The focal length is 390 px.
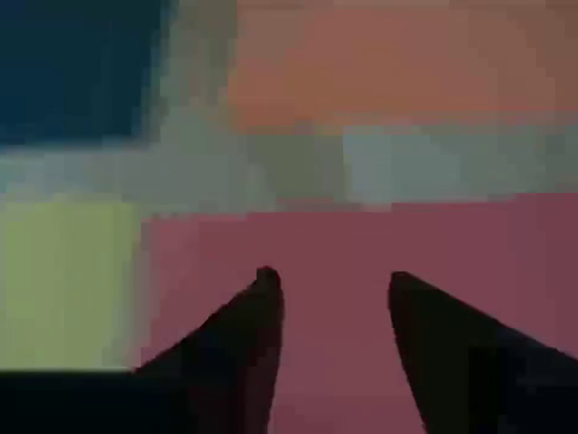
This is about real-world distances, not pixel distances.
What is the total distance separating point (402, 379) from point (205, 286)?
0.14m

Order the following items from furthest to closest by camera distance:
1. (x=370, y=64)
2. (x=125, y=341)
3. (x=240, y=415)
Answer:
1. (x=370, y=64)
2. (x=125, y=341)
3. (x=240, y=415)

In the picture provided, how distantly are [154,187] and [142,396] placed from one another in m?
0.31

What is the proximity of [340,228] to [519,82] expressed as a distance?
0.23 m

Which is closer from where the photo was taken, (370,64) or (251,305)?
(251,305)

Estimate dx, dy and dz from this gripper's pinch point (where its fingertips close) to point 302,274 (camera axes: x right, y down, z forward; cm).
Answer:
(-0.3, 2.0, 16.8)

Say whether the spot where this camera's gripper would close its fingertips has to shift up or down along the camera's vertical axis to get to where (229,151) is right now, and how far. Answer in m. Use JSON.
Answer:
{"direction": "up", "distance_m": 0.077}

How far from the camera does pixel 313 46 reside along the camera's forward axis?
0.40 meters

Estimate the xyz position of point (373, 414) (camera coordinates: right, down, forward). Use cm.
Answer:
(5.0, 11.6, 22.6)

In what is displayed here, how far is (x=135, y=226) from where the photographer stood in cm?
31.0

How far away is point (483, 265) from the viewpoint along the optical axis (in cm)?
26.7

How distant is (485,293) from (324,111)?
20.2 cm

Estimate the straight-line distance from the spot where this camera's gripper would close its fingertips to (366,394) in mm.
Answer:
153

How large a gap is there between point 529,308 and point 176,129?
0.31m

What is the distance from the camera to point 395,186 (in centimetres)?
30.7

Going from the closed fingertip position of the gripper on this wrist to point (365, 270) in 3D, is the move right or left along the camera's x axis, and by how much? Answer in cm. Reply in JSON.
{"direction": "right", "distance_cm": 4.1}

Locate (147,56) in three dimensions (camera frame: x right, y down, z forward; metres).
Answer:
(-0.149, -0.170, 0.415)

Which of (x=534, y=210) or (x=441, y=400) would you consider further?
(x=534, y=210)

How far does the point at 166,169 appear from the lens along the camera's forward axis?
13.24 inches

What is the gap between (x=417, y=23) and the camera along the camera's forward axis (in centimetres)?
40.7

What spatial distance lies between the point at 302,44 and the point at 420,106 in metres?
0.14

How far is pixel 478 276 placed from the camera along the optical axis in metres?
0.26

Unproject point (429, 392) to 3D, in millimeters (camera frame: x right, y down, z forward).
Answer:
(29, 36, 80)

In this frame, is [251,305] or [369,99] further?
[369,99]

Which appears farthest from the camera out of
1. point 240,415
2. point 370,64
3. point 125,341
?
point 370,64

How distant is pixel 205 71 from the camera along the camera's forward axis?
395 mm

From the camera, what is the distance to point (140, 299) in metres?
0.28
